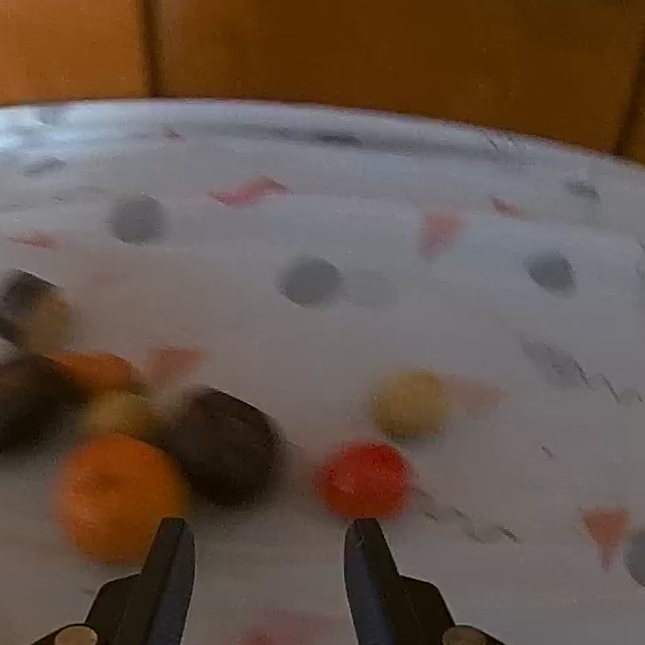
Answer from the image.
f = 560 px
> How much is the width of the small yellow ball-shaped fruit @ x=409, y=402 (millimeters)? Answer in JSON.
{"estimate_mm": 30}
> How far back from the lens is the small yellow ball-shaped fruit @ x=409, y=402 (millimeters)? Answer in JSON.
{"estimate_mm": 205}
